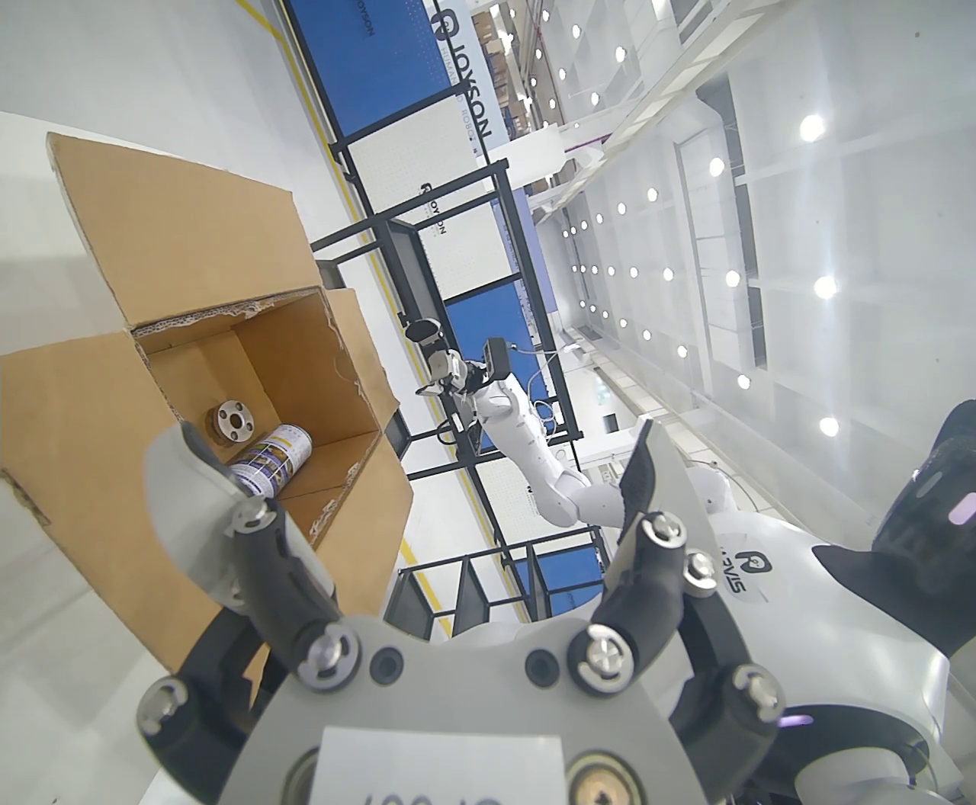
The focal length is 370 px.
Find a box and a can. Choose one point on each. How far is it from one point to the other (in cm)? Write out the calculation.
Box: pixel (208, 267), depth: about 30.0 cm
Can: pixel (276, 457), depth: about 46.0 cm
Offset in the image plane: about 18.3 cm
Depth offset = 46.0 - 30.0 = 16.0 cm
Straight-line distance = sqrt(offset in the image plane^2 + depth offset^2) = sqrt(18.3^2 + 16.0^2) = 24.3 cm
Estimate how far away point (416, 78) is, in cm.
258.6
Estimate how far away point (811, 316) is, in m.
3.772
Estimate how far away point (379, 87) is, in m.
2.629
